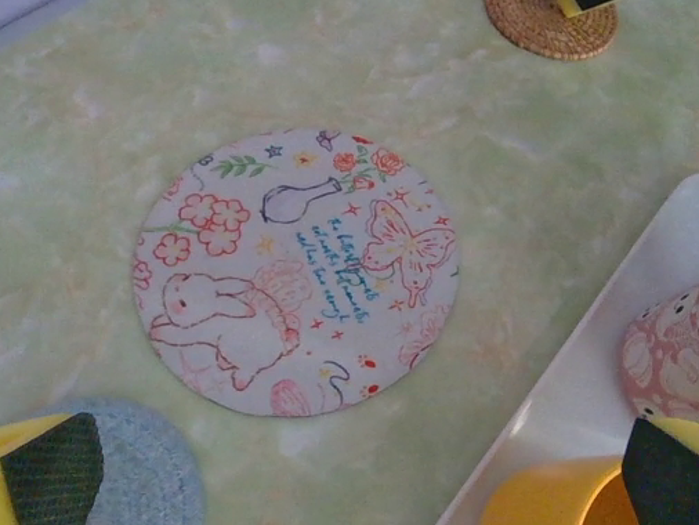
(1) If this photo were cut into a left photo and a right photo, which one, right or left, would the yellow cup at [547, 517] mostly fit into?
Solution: Right
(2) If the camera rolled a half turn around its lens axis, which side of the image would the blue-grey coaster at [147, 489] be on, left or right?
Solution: Right
